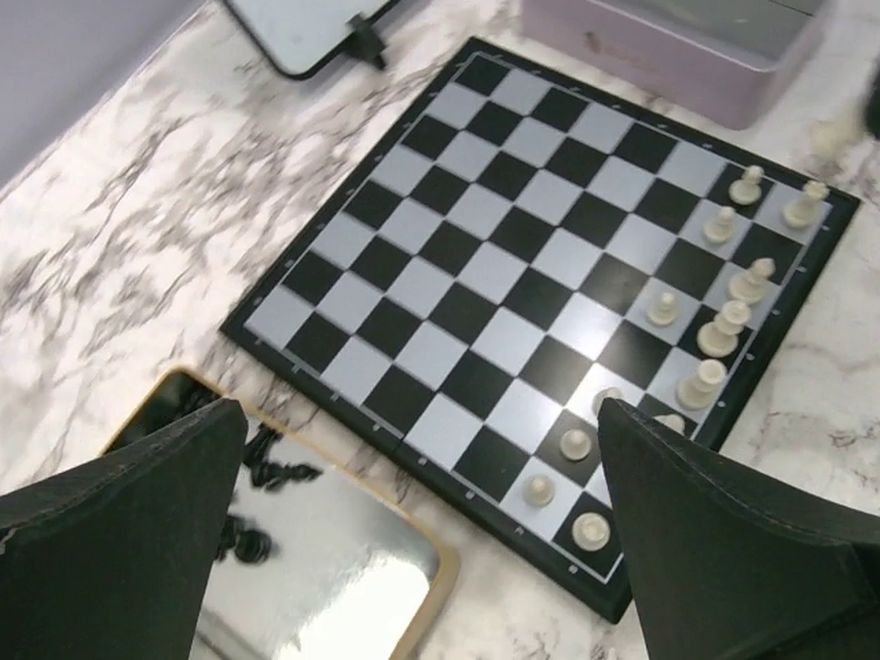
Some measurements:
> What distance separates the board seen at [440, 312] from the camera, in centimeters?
36 cm, roughly.
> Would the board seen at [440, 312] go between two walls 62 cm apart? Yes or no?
yes
